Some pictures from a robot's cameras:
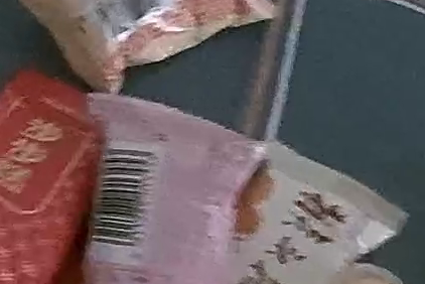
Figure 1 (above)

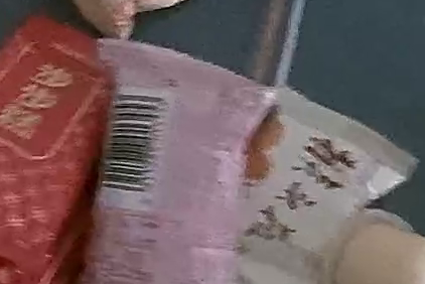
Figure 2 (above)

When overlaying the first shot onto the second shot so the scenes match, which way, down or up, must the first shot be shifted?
Up
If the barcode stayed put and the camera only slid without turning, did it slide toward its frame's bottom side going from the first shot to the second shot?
Yes
